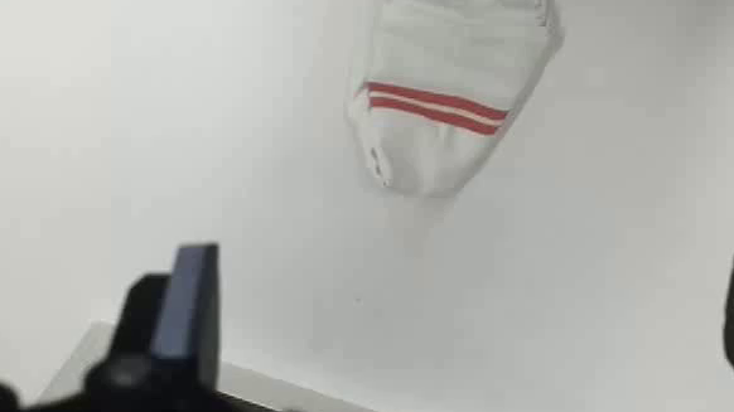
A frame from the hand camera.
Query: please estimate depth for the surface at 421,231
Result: 89.8 centimetres
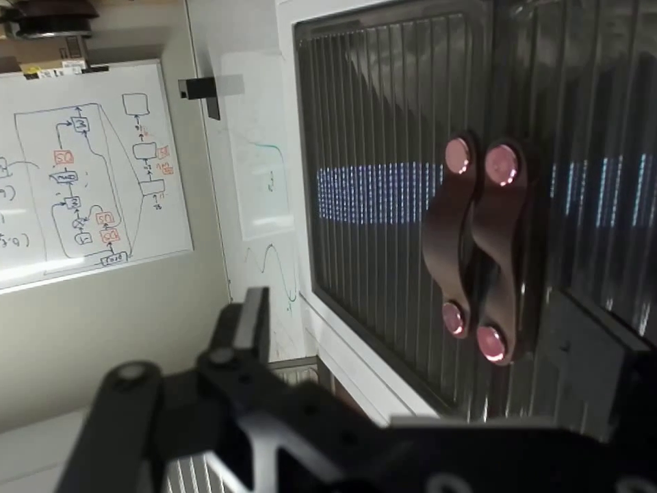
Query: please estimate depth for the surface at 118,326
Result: 262.3 centimetres
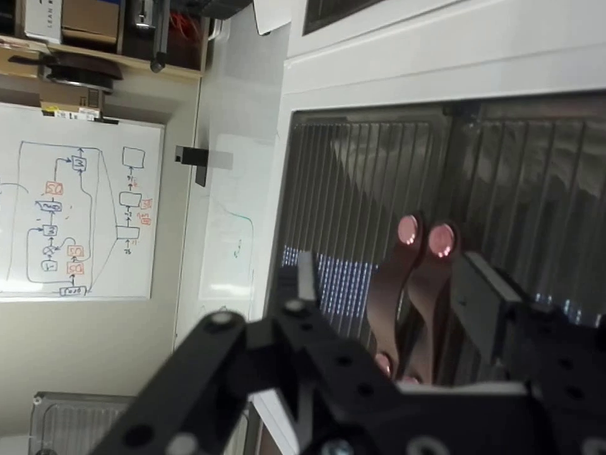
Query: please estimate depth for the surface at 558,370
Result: 9.4 centimetres
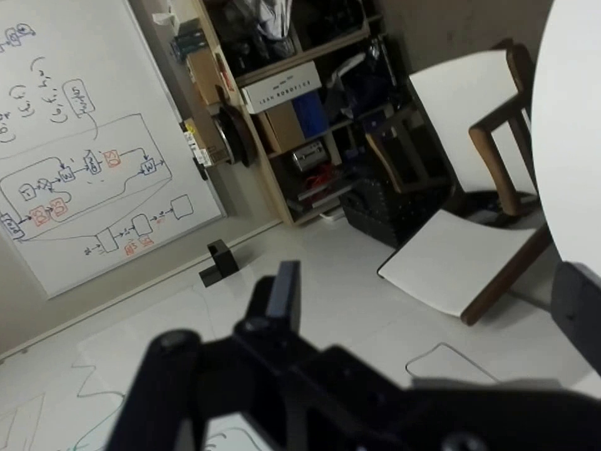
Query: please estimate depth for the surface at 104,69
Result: 229.4 centimetres
